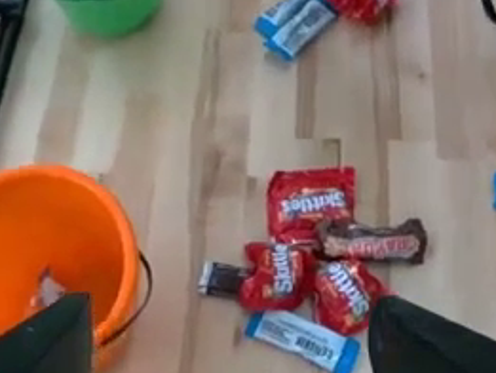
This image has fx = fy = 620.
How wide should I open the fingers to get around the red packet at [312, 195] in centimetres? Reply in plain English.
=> The estimated width of the red packet at [312, 195] is 7.7 cm.
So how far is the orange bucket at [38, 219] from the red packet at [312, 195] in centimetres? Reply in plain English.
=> The real-world distance between the orange bucket at [38, 219] and the red packet at [312, 195] is approximately 24.6 cm.
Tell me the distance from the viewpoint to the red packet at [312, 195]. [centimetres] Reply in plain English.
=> The scene depth at the red packet at [312, 195] is 56.5 cm.
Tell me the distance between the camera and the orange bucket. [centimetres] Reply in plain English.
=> By my estimate, the orange bucket is 51.5 cm from the camera.
